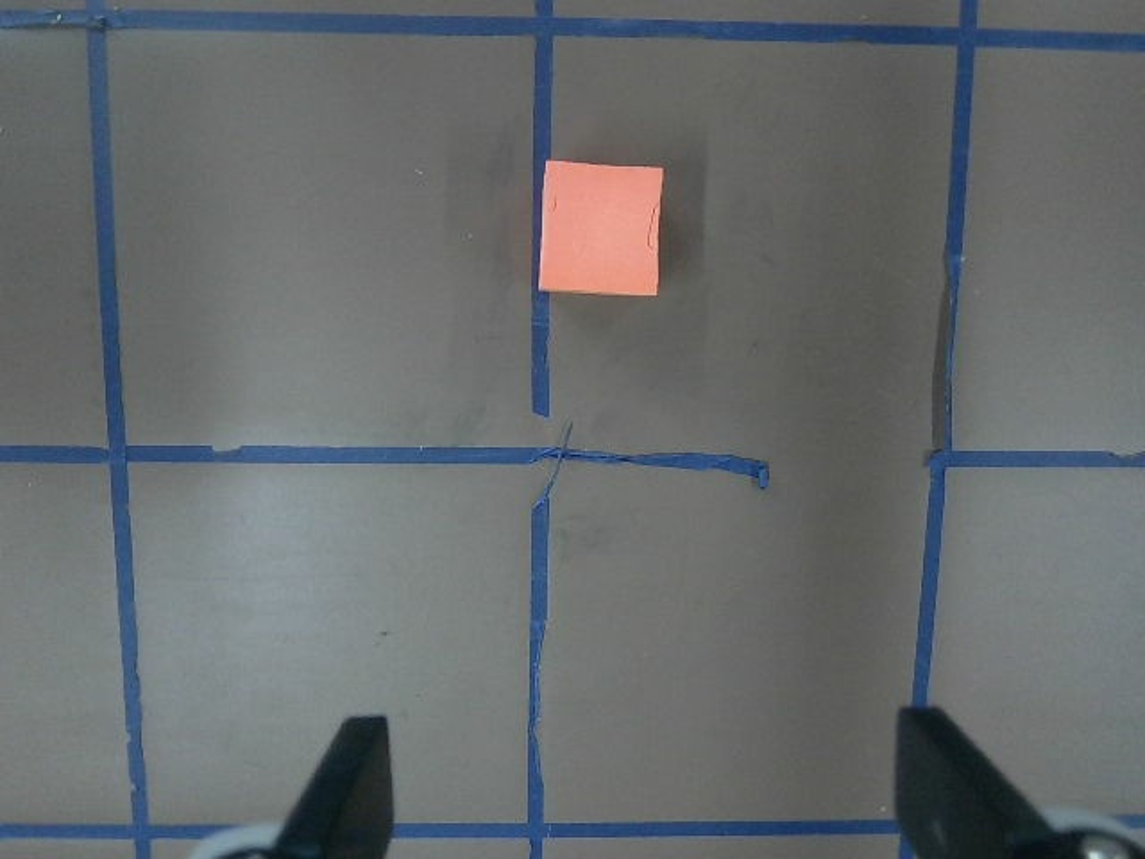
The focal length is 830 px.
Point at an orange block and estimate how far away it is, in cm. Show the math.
Position in the image: (602, 210)
Opposite edges: (598, 292), (604, 165)
Span in pixels = √((604 - 598)² + (292 - 165)²) = 127 px
True span ≈ 6.4 cm
Distance from the camera = focal length × true span / span in pixels = 830 × 6.4 / 127 = 41.8 cm
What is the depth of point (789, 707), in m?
0.515
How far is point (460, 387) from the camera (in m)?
0.481
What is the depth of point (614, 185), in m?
0.421
